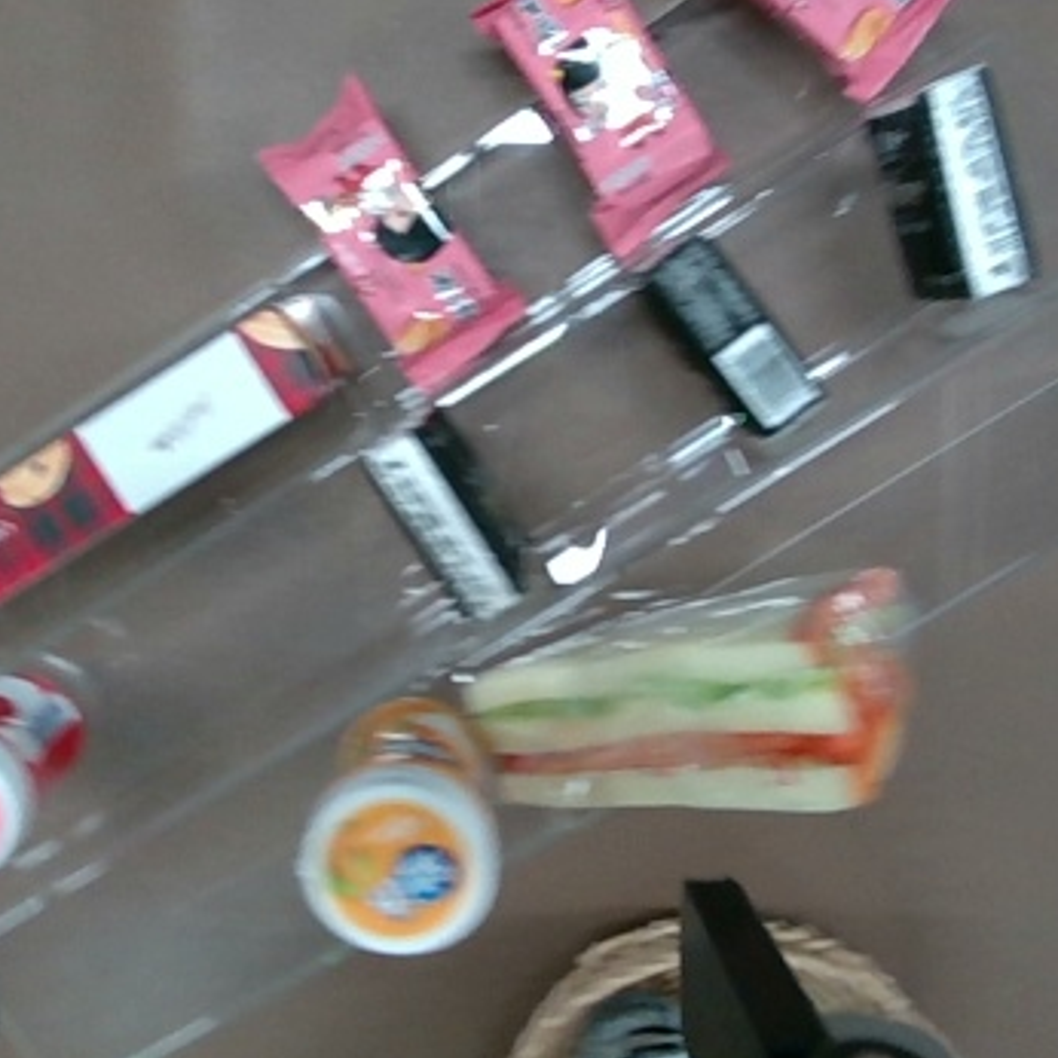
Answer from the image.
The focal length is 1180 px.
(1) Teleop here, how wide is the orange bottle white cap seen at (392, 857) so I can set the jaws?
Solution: 6.0 cm
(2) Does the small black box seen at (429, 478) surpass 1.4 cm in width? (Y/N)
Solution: Y
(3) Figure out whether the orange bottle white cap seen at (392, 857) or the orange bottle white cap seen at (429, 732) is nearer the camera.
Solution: the orange bottle white cap seen at (392, 857)
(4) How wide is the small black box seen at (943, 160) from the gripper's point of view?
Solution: 4.3 cm
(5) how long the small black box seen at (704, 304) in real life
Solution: 7.1 cm
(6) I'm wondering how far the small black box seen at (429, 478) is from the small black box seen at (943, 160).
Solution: 20.4 cm
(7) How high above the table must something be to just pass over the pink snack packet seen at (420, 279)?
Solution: 6.5 cm
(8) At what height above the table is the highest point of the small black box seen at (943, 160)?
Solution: 14.4 cm
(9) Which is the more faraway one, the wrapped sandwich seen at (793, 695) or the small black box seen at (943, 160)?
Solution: the small black box
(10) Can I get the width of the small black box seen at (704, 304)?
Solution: 2.8 cm
